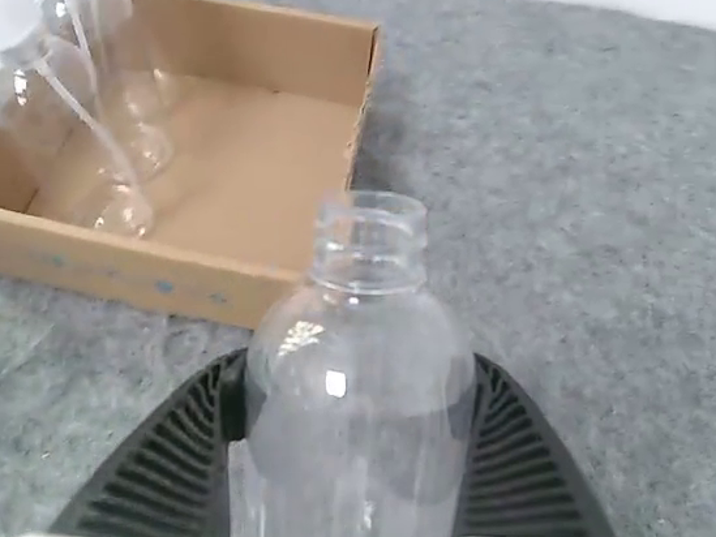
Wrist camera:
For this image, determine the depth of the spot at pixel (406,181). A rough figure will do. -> 32 centimeters
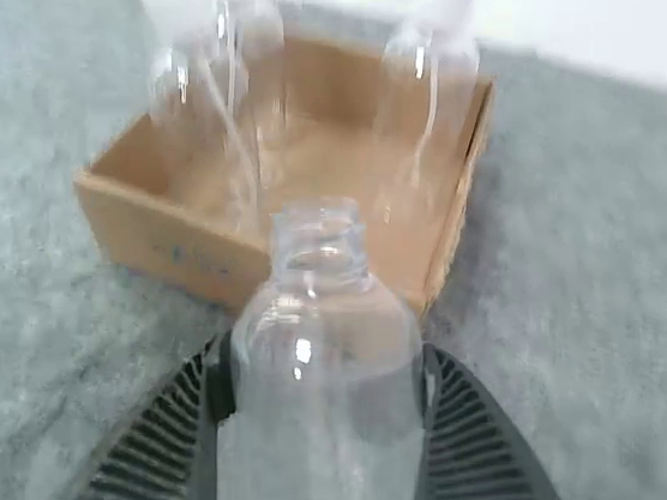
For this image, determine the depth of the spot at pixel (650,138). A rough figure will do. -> 37 centimeters
